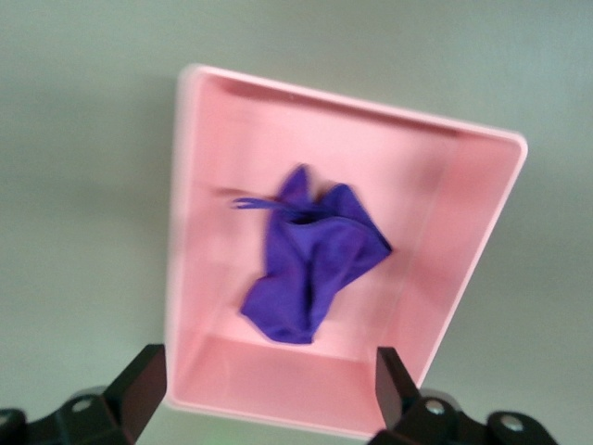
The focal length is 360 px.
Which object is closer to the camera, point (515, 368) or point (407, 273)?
point (407, 273)

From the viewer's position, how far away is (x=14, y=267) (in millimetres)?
416

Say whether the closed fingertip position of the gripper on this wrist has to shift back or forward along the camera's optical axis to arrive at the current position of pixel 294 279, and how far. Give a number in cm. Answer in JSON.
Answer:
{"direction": "forward", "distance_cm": 20.1}

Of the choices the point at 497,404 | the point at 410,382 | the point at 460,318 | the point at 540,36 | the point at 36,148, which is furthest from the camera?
the point at 497,404

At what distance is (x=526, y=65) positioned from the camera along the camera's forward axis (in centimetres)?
32.0

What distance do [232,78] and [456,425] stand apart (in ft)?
0.80

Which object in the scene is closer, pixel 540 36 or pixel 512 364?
pixel 540 36

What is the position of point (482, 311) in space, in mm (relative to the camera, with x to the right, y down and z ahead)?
(219, 105, 426)

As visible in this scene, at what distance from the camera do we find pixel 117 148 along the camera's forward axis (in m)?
0.36

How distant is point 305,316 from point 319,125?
19.5cm

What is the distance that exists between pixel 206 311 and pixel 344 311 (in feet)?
0.54

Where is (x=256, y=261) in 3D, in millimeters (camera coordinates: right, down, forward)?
(-48, 43, 407)

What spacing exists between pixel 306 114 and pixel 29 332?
44.3 centimetres

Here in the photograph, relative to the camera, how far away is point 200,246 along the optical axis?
348 mm

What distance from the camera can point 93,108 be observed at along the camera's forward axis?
34.3 cm

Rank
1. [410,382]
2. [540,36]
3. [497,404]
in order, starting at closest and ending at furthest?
1. [410,382]
2. [540,36]
3. [497,404]

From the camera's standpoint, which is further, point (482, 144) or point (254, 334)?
point (254, 334)

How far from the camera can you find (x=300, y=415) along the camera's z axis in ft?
1.23

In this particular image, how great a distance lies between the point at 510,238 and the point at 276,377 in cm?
30.5

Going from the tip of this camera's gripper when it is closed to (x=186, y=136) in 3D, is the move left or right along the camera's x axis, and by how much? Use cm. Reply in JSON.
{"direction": "left", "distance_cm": 7.1}

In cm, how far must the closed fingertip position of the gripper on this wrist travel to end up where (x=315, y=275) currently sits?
19.8

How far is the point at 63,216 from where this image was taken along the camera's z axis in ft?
1.27

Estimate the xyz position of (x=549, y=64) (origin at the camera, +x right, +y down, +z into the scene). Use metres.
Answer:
(0.226, -0.143, 0.319)

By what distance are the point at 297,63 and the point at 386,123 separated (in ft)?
0.33

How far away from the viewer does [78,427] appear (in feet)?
0.31

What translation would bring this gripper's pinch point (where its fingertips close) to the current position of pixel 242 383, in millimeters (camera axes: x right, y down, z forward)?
(-52, 118, 234)

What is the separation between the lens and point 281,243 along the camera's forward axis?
0.36 m
